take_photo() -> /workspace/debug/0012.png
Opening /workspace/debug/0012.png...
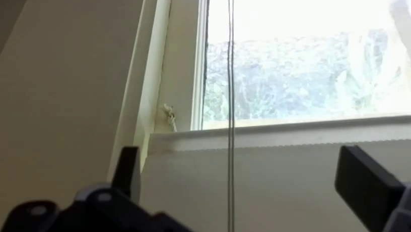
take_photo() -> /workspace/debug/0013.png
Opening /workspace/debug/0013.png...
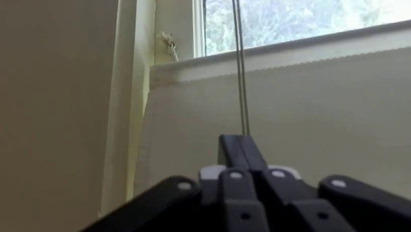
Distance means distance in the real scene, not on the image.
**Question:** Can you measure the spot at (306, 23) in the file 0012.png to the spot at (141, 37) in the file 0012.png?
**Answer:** 21.7 cm

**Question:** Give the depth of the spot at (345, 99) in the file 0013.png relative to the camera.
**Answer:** 23.9 cm

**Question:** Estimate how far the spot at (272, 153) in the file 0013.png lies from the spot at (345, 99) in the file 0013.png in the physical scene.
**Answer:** 5.7 cm

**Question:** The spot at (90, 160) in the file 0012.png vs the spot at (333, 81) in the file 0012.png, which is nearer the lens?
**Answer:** the spot at (90, 160) in the file 0012.png

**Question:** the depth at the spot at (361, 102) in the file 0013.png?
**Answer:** 23.6 cm

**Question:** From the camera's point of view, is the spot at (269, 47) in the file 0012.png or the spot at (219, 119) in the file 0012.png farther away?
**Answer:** the spot at (269, 47) in the file 0012.png

